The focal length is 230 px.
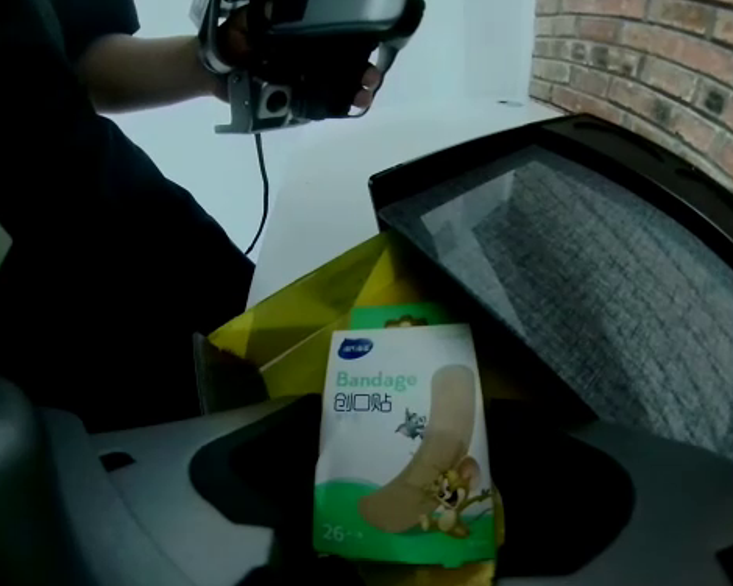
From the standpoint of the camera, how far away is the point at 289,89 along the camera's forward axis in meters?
0.15

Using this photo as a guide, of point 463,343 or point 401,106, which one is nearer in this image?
point 463,343

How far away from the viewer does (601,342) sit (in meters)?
0.06

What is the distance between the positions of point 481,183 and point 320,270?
105 mm

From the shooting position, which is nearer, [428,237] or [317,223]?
[428,237]

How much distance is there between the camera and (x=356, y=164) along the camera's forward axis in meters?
0.31

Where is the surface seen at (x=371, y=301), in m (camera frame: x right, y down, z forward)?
(0.003, 0.005, 0.148)

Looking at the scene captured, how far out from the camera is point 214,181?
671 millimetres

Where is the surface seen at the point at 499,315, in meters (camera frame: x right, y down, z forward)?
(0.047, 0.008, 0.074)

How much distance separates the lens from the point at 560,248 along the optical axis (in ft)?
0.27

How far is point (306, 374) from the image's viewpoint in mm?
139

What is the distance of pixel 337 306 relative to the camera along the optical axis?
0.14 meters

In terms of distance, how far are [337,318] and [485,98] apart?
69.3cm

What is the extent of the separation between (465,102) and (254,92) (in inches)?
22.11

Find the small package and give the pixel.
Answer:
[400,441]

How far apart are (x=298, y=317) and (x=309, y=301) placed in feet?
0.04

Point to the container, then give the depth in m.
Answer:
(612,287), 0.065 m

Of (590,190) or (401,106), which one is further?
(401,106)

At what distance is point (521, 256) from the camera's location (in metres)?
0.09

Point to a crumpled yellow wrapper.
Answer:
(284, 335)
